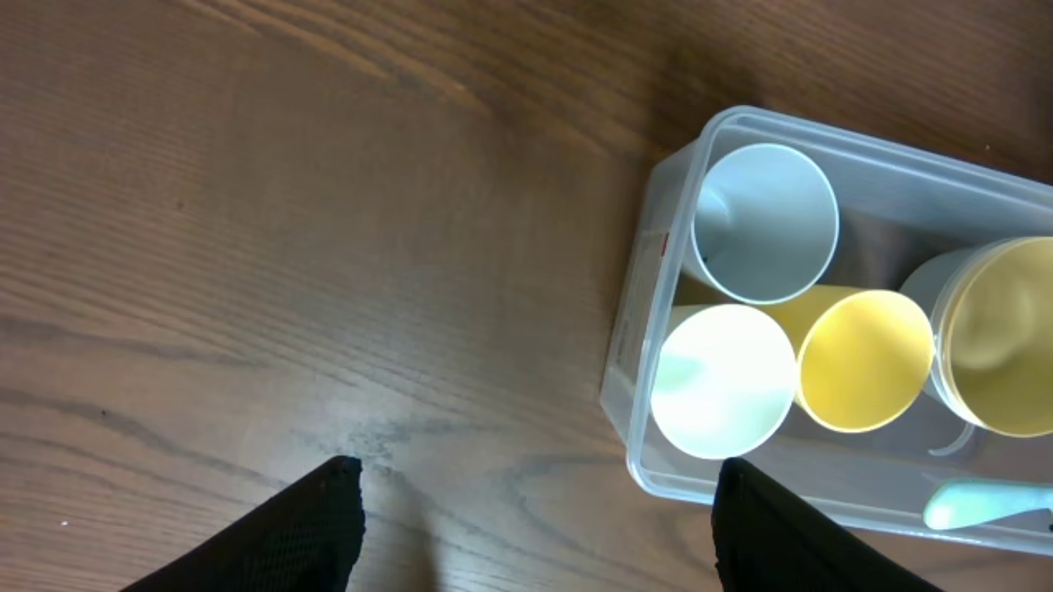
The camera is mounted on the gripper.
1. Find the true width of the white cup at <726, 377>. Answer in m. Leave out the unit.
0.068
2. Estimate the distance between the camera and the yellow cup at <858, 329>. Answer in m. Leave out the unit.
0.280
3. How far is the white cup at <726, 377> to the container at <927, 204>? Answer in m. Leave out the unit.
0.171
